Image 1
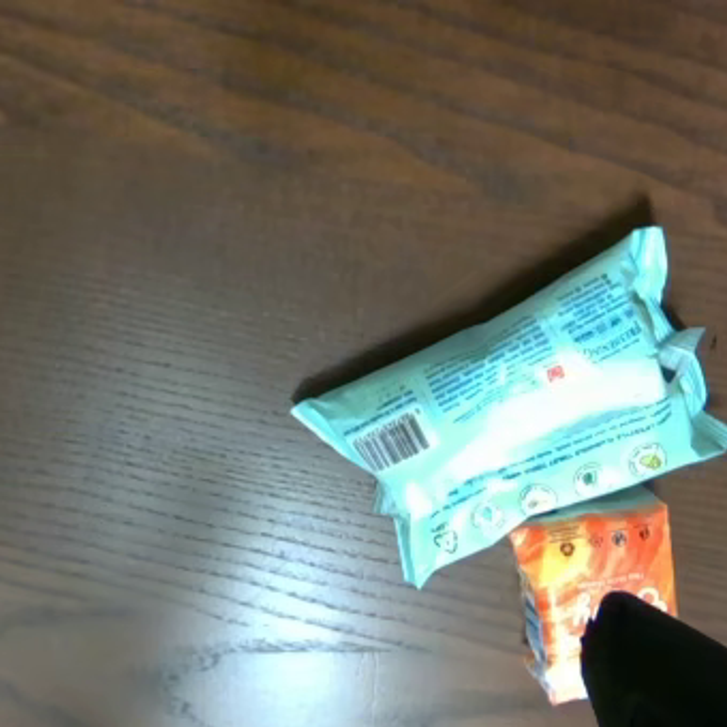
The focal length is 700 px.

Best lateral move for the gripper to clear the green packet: left.
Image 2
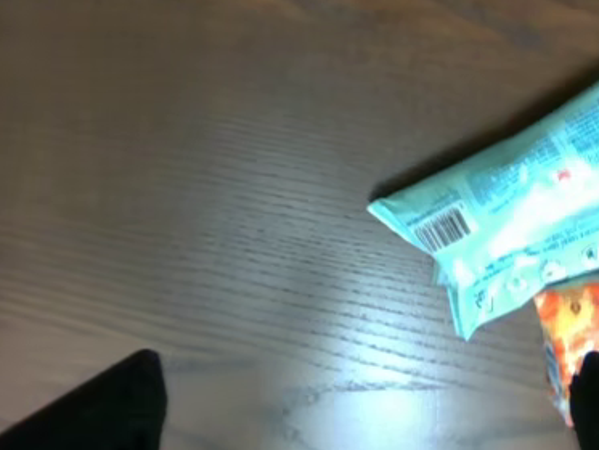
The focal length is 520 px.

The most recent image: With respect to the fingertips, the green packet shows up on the right side of the frame.
